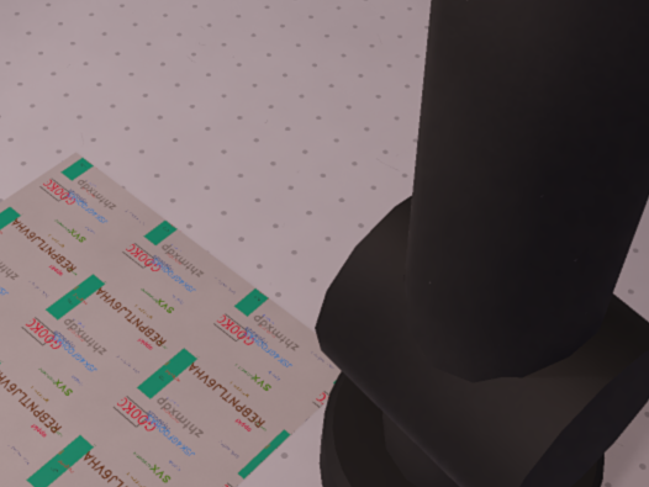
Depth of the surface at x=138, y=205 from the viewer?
23.7 inches
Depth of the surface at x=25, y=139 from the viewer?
24.7 inches
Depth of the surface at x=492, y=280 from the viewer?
13.3 inches
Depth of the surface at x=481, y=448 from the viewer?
15.3 inches
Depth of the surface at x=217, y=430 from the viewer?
20.3 inches
